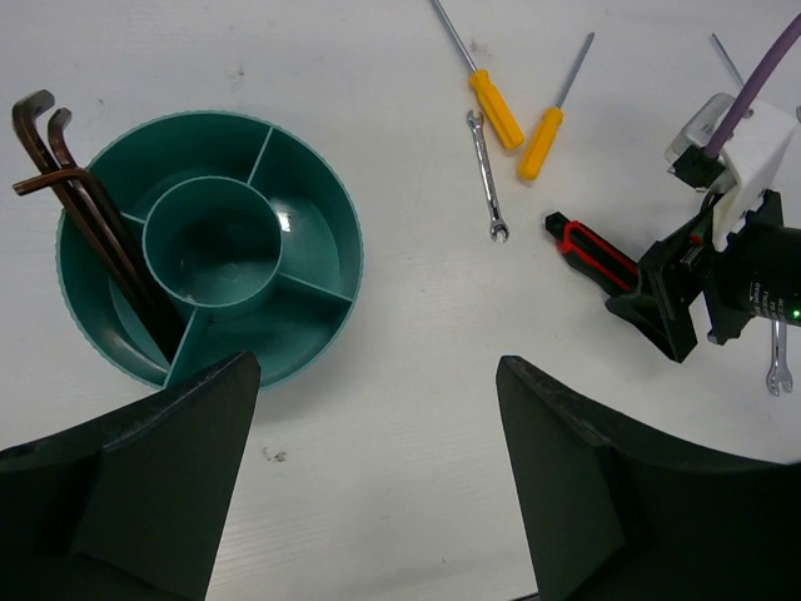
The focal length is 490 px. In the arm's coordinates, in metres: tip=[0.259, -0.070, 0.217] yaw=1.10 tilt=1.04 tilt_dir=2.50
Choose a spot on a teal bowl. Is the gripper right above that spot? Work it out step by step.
Teal bowl: at (339, 226)
Spot straight below the gripper: (307, 369)
Error right in the image ≈ 0.011 m
Error up in the image ≈ 0.086 m
Image right, in the arm's axes = (cos(yaw), sin(yaw)) = (cos(1.10), sin(1.10)) = (0.454, 0.891)
Image up, in the arm's axes = (-sin(yaw), cos(yaw)) = (-0.891, 0.454)
Move = error right × image right + error up × image up = 0.011 × (0.454, 0.891) + 0.086 × (-0.891, 0.454) = (-0.072, 0.049) m
Goal = tip + move = (0.259, -0.070) + (-0.072, 0.049) = (0.187, -0.021) m
Length of the move = √((-0.072)² + 0.049²) = 0.087 m
Lined up (within 0.02 m)? 0.087 ≥ 0.02, so no
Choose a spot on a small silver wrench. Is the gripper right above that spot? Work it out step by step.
Small silver wrench: at (488, 177)
Spot straight below the gripper: (307, 369)
Error right in the image ≈ 0.138 m
Error up in the image ≈ 0.153 m
Image right, in the arm's axes = (cos(yaw), sin(yaw)) = (cos(1.10), sin(1.10)) = (0.454, 0.891)
Image up, in the arm's axes = (-sin(yaw), cos(yaw)) = (-0.891, 0.454)
Move = error right × image right + error up × image up = 0.138 × (0.454, 0.891) + 0.153 × (-0.891, 0.454) = (-0.074, 0.192) m
Goal = tip + move = (0.259, -0.070) + (-0.074, 0.192) = (0.185, 0.122) m
Length of the move = √((-0.074)² + 0.192²) = 0.206 m
Lined up (within 0.02 m)? 0.206 ≥ 0.02, so no
